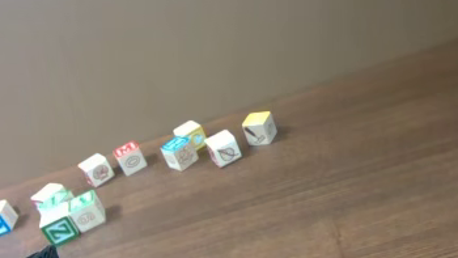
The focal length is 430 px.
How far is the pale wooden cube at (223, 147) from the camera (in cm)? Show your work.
Physical span ≈ 4.0 cm
Opposite edges: (216, 133), (230, 162)
Span in pixels = √((230 - 216)² + (162 - 133)²) = 32 px
Distance from the camera = focal length × physical span / span in pixels = 430 × 4.0 / 32 = 53.8 cm
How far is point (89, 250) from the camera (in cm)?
44.1
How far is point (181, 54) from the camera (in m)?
0.597
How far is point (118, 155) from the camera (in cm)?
55.9
